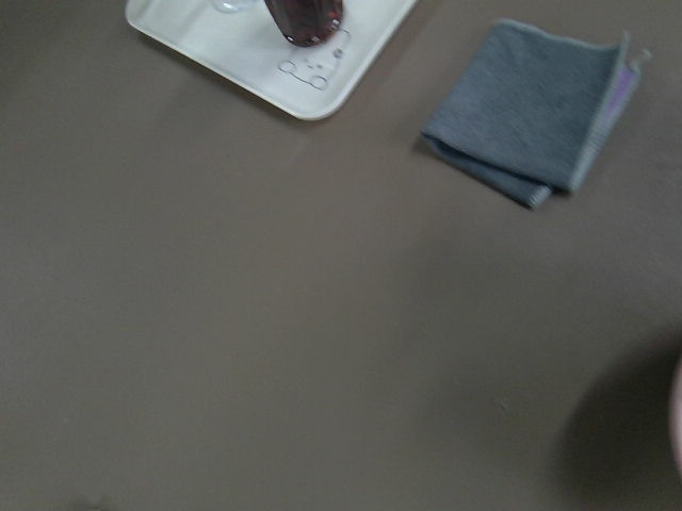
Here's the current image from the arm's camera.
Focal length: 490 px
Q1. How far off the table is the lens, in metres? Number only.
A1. 0.380

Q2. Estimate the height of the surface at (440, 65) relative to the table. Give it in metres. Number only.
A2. 0.000

